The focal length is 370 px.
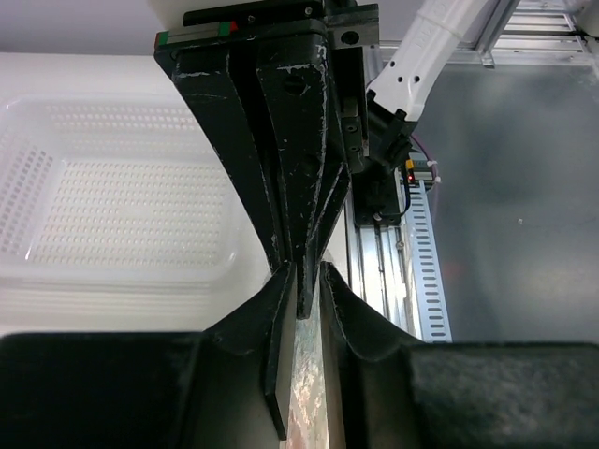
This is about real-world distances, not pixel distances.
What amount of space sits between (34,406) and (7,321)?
1.904 ft

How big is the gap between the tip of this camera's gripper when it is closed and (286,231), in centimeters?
2.0

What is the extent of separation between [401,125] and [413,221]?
0.537ft

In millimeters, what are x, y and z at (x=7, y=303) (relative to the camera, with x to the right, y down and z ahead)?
(-395, 104, 480)

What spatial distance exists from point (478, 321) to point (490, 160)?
0.904 ft

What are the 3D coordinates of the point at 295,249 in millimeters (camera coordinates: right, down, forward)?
(-4, 10, 158)

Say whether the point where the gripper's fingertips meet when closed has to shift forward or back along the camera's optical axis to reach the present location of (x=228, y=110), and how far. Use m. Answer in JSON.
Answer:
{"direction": "back", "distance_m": 0.022}

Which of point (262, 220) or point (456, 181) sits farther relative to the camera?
point (456, 181)

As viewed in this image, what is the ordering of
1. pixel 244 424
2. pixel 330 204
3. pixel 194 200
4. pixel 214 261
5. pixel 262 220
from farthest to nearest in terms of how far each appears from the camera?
pixel 194 200, pixel 214 261, pixel 330 204, pixel 262 220, pixel 244 424

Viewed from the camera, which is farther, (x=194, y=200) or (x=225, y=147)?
(x=194, y=200)

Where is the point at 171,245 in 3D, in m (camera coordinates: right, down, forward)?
(-0.189, 0.029, 0.519)

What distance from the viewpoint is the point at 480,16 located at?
674 millimetres

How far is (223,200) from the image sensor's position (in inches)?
21.81

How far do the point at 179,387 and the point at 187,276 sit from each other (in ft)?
1.342

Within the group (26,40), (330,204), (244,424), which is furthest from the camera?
(26,40)

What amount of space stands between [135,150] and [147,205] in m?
0.097

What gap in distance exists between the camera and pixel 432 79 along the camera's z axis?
42.8 centimetres

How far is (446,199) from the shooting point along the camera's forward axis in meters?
0.570

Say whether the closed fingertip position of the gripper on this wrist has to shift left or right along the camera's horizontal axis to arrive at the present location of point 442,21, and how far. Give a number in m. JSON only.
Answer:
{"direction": "right", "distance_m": 0.149}

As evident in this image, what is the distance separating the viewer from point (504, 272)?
1.704ft

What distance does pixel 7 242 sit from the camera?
48.5cm

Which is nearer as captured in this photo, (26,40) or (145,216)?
(145,216)

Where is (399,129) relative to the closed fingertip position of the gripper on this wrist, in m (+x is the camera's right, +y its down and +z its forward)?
(0.115, -0.136, 0.296)

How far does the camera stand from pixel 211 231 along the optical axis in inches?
20.90

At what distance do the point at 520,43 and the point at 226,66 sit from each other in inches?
33.18

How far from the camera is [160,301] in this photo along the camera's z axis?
1.597 feet

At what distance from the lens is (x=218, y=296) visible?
0.493 metres
